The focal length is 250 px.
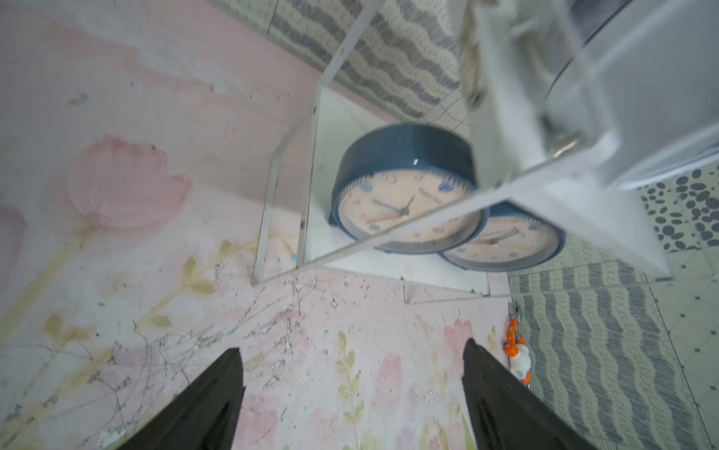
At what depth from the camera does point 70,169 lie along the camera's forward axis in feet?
0.89

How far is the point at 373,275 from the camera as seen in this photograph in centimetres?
26.2

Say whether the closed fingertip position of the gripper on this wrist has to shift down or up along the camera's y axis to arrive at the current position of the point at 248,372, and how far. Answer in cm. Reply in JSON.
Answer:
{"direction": "down", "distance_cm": 12.7}

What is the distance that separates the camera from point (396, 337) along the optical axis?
17.92 inches

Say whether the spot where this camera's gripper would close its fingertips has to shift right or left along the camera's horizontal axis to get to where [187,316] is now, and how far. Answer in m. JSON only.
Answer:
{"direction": "left", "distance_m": 0.195}

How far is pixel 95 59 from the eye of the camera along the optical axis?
1.031ft

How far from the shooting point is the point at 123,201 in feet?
0.95

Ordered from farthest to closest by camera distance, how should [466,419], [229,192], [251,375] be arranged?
[466,419] → [229,192] → [251,375]

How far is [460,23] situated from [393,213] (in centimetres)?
12.4

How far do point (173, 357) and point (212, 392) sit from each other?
0.27 metres

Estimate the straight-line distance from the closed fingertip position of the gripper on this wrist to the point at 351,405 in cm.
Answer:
34.7

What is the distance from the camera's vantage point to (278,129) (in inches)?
17.31

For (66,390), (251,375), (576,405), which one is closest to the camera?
(66,390)

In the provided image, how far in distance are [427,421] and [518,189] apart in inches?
19.31

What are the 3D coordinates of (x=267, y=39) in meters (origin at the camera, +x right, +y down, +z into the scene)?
(-0.176, -0.341, 0.512)

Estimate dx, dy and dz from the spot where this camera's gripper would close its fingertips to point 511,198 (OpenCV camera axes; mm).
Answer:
(62, -58, 5)

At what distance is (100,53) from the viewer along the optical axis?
31.9cm

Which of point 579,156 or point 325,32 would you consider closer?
point 579,156

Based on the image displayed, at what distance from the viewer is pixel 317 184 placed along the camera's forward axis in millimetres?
253

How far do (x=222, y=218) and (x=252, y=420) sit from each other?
0.24m

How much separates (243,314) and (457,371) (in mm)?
439

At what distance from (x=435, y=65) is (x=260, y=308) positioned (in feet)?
1.87

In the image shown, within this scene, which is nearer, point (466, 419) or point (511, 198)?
point (511, 198)

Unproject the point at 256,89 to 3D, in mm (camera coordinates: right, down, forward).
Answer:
(-170, -209, 436)

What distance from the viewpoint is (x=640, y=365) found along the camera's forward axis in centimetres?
53.7

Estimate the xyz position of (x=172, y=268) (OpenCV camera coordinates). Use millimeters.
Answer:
(-216, 55, 299)

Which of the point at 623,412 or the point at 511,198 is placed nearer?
the point at 511,198
